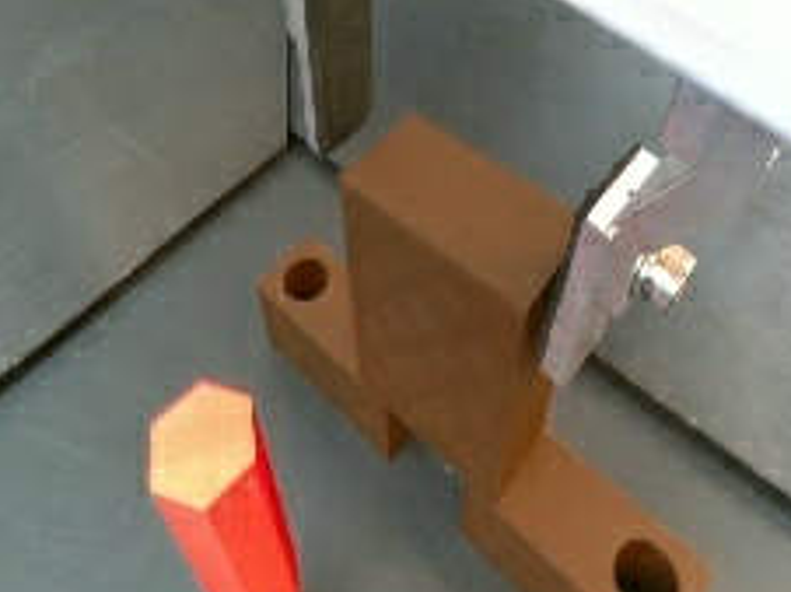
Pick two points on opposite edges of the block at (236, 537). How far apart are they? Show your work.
Physical span ≈ 2.1 cm
Opposite edges: (186, 552), (284, 524)
Apparent span = √((284 - 186)² + (552 - 524)²) = 102 px
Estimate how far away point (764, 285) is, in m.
0.20
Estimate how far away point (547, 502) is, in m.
0.18
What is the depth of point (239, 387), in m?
0.24
